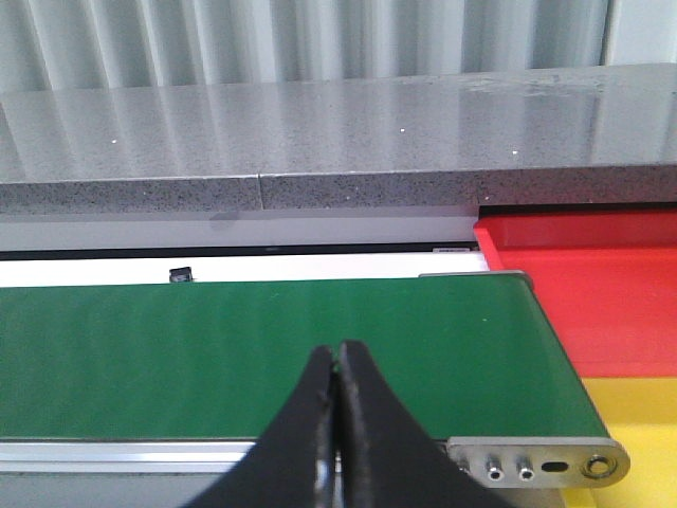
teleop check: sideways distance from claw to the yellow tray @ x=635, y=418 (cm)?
To line the gripper up with the yellow tray @ x=635, y=418, it needs to move 18.3 centimeters right.
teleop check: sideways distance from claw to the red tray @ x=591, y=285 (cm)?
To line the gripper up with the red tray @ x=591, y=285, it needs to move 22.6 centimeters right.
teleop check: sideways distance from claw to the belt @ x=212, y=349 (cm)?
To line the gripper up with the belt @ x=212, y=349, it needs to move 7.9 centimeters left.
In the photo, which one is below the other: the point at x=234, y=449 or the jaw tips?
In the photo, the point at x=234, y=449 is below the jaw tips.
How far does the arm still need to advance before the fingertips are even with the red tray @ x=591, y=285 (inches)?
For the fingertips to be even with the red tray @ x=591, y=285, the arm must advance 13.2 inches.
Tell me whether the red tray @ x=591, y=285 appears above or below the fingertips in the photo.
In the photo, the red tray @ x=591, y=285 is above the fingertips.
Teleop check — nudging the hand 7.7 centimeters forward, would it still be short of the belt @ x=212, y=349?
yes
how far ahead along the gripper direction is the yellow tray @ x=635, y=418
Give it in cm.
The approach-axis offset between the TCP and the yellow tray @ x=635, y=418 is 17.2 centimeters.
